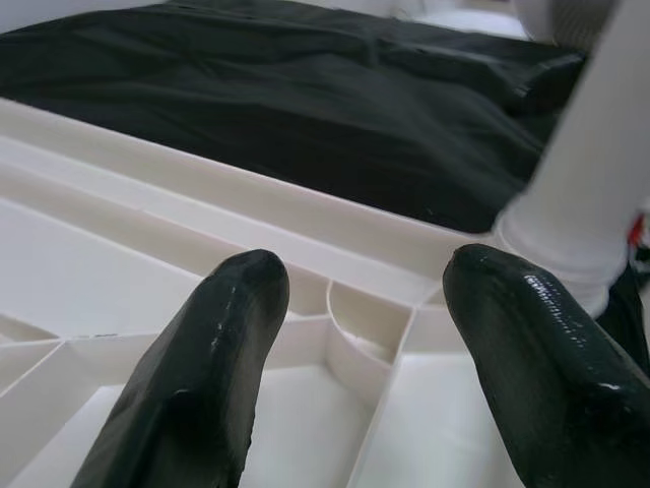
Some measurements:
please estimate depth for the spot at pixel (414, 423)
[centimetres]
Estimated at 14.0 cm.

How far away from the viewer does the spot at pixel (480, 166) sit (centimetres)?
Depth: 30.4 cm.

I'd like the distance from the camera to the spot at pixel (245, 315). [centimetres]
The camera is 6.9 cm from the spot at pixel (245, 315).

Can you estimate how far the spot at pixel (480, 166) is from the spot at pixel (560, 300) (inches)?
~10.1 in

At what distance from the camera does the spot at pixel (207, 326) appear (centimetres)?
Depth: 6.4 cm.

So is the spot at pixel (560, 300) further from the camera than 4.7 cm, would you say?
yes

